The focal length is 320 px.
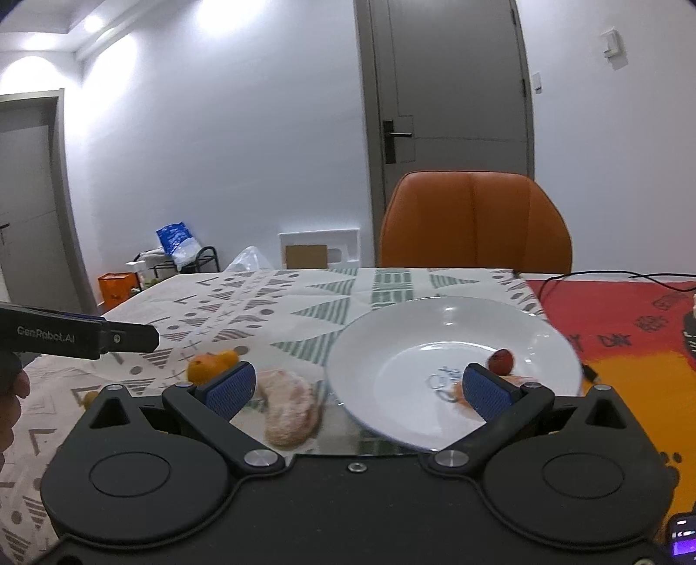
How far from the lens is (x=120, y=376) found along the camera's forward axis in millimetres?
292

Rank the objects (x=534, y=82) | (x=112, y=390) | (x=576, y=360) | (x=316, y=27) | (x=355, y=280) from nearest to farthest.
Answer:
(x=112, y=390), (x=576, y=360), (x=355, y=280), (x=534, y=82), (x=316, y=27)

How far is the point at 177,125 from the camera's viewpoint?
1670 mm

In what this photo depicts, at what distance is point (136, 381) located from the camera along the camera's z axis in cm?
28.7

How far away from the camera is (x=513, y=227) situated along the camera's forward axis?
2.403ft

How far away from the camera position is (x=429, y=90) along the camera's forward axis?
1.422 meters

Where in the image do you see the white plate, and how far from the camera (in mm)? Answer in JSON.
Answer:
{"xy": [457, 326], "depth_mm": 321}

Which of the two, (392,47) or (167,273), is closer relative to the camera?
(392,47)

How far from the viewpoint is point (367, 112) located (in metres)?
1.518

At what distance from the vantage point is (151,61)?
150.2 cm

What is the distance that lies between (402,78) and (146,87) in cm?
173.7

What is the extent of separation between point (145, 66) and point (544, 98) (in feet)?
8.197

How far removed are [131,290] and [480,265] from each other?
7.648 ft

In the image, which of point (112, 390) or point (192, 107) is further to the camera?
point (192, 107)

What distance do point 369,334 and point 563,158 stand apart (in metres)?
1.345

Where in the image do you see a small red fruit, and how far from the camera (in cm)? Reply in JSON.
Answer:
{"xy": [500, 359], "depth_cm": 25.4}

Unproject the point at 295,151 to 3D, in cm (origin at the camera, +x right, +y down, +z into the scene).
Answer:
(-34.0, -74.3, 165.5)

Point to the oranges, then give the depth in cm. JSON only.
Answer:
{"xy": [211, 363], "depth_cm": 26.7}

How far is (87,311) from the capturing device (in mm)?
2107

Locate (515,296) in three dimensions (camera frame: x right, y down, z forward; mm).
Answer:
(206, 12, 391)
